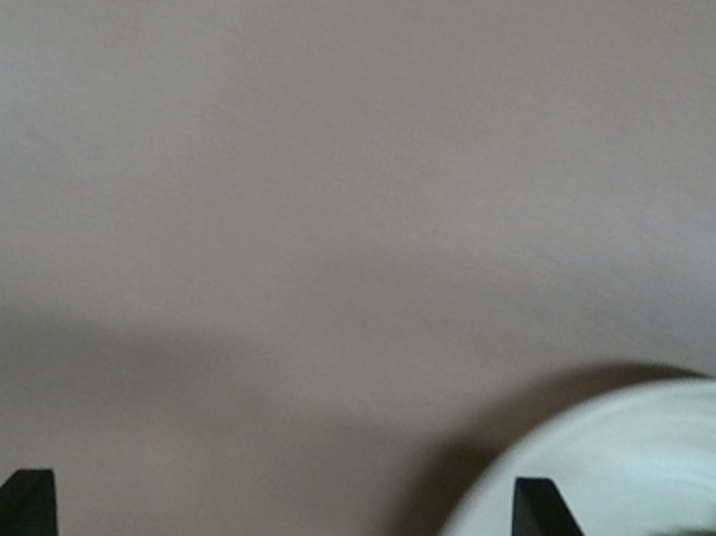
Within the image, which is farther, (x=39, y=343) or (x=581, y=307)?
(x=581, y=307)

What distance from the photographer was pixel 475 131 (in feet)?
0.913

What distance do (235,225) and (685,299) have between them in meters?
0.168

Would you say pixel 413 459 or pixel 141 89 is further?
pixel 413 459

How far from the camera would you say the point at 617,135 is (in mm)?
284

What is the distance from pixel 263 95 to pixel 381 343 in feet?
0.320

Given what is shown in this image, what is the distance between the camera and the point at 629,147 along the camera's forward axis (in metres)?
0.285

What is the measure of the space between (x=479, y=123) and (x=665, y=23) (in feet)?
0.262

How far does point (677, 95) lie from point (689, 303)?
0.254 feet

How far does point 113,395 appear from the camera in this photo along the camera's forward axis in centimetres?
27.1

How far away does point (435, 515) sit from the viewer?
28.7cm

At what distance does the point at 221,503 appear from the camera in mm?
278

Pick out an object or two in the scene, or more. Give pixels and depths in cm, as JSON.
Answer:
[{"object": "plate", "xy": [629, 475], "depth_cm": 28.1}]

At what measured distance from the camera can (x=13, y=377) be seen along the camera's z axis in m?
0.267

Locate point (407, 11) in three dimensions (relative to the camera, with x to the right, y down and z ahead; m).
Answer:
(0.017, -0.092, 0.273)

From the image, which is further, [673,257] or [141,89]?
[673,257]

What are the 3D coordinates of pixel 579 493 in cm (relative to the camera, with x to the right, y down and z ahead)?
(7.8, 7.9, 28.0)

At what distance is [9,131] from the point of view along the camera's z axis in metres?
0.260
